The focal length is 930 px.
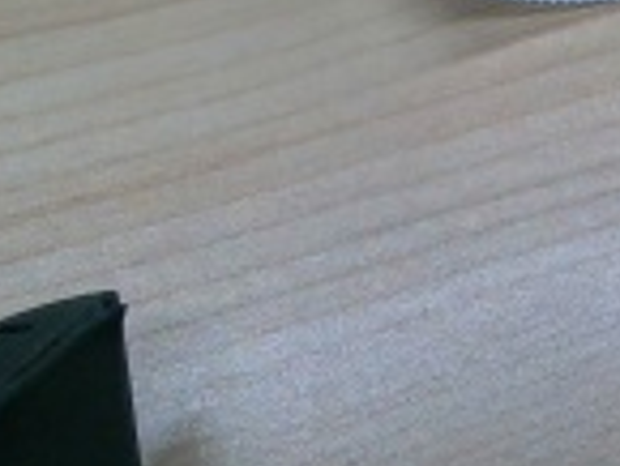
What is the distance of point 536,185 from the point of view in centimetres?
11.7

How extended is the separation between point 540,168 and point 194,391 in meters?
0.051

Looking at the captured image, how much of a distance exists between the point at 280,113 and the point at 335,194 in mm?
15

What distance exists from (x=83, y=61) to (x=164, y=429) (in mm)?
56

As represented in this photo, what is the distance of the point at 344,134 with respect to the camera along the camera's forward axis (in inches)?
4.91

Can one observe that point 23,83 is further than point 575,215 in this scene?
Yes

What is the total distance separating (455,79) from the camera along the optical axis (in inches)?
5.01

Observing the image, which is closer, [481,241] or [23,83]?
[481,241]

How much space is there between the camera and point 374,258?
11.5 centimetres

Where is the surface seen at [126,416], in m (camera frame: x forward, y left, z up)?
(0.089, 0.017, -0.017)

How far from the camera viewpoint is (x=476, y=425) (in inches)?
4.03

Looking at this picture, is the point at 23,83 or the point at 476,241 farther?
the point at 23,83

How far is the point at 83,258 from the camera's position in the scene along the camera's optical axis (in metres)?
0.120

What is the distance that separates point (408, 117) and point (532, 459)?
49 millimetres

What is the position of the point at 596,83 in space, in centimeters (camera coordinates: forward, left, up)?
(12.4, -3.9, 2.0)

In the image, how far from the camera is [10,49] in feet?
0.454

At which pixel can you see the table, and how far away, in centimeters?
(442, 203), 11.8 centimeters

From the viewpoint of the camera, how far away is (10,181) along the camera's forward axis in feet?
0.417
